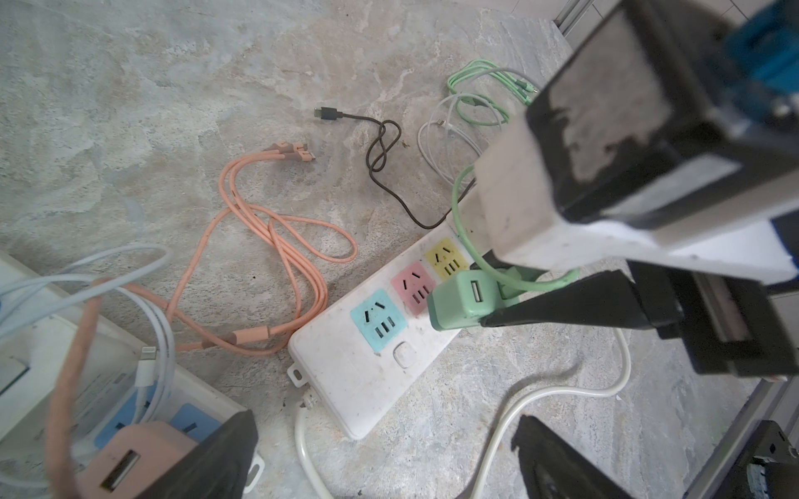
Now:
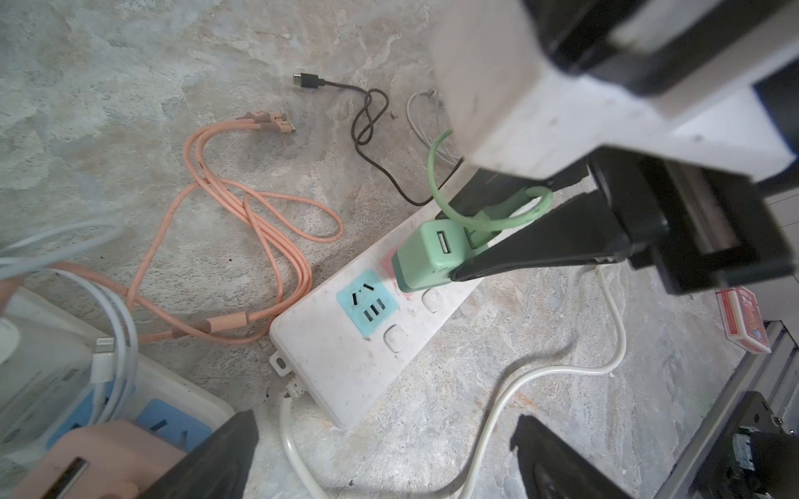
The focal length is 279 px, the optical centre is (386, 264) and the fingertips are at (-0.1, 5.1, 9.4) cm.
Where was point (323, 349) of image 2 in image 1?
[337, 363]
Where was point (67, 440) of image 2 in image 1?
[123, 434]
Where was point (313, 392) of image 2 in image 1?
[326, 403]
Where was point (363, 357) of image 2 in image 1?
[373, 372]
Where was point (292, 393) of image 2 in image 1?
[307, 403]
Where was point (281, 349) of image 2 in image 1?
[298, 361]
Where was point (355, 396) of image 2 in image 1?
[365, 408]
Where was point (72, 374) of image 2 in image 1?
[121, 377]
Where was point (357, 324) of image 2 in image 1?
[369, 340]
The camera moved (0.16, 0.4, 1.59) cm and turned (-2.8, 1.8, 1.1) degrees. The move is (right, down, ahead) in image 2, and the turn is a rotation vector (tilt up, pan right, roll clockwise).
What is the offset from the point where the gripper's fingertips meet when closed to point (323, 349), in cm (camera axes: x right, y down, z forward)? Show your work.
Match in image 1: (337, 363)
Lens distortion: small
With the camera's turn undone = (337, 363) rotated by (2.8, -1.8, -1.1) degrees = (331, 349)
Parallax in x = 331 − 323 = 8 px, too small to triangulate
Estimated depth ≈ 17.6 cm
Right of the camera ≈ -3.9 cm
Down from the camera ≈ 5.0 cm
Offset = (right, down, depth) − fingertips = (-3.9, 5.0, 17.6) − (-0.1, 5.1, 9.4) = (-3.8, -0.1, 8.2) cm
Is that point where the fingertips would close? no
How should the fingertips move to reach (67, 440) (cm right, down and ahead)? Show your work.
Match in image 1: (123, 434)
Lens distortion: small
With the camera's turn undone = (123, 434) rotated by (2.8, -1.8, -1.1) degrees = (117, 426)
Parallax in x = 117 − 67 = 50 px
Pixels from centre = 117 − 386 = -269 px
Depth = (focal length × move right − pixels from centre × move ahead) ÷ parallax = (279 × 0.16 − (-269) × 1.59) ÷ 50 = (44.64 − (-427.71)) ÷ 50 = 472.35 ÷ 50 = 9.4 cm
Right of the camera ≈ -10.8 cm
Down from the camera ≈ 5.6 cm
Offset = (right, down, depth) − fingertips = (-10.8, 5.6, 9.4) − (-0.1, 5.1, 9.4) = (-10.7, 0.5, 0.0) cm
Is that point where the fingertips would close? no
